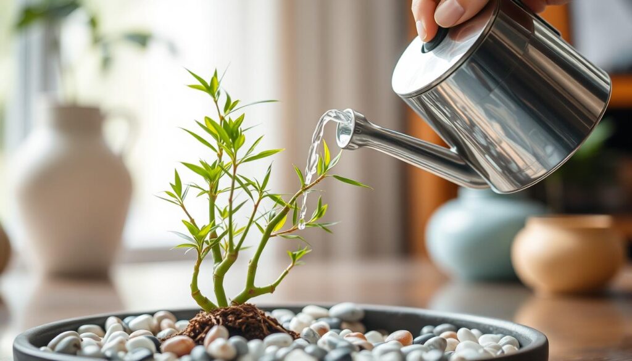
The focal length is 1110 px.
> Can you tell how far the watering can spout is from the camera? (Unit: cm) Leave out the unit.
66.0
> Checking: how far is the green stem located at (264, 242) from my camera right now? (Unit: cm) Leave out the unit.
62.9
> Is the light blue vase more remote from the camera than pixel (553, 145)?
Yes.
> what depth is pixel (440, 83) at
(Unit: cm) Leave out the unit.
64.6
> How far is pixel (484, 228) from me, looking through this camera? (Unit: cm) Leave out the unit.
128.0
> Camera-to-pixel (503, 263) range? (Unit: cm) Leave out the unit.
129.0
